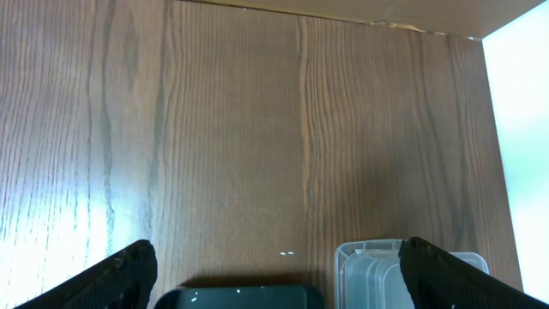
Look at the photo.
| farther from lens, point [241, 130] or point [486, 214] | Point [486, 214]. |
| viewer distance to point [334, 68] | 427 mm. |
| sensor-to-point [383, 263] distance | 312 mm. |
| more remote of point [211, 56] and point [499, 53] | Point [499, 53]. |
